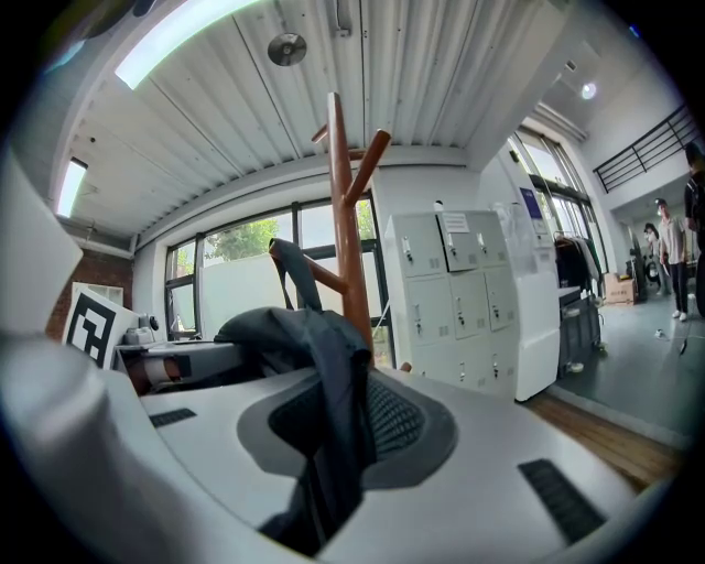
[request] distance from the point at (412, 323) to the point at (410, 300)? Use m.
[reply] About 0.147m
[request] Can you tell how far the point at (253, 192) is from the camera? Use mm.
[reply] About 1651mm
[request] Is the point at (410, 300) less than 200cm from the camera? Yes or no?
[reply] Yes
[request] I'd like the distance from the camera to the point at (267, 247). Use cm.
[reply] About 191.2cm
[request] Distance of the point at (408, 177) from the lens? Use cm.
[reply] About 161.5cm
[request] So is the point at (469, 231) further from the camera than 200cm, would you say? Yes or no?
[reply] No
